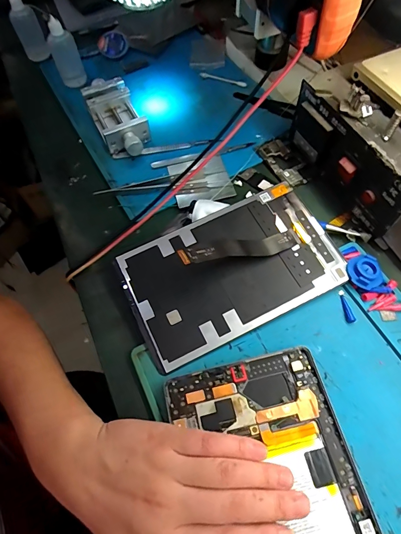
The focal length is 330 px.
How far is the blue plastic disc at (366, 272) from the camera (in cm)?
31.8
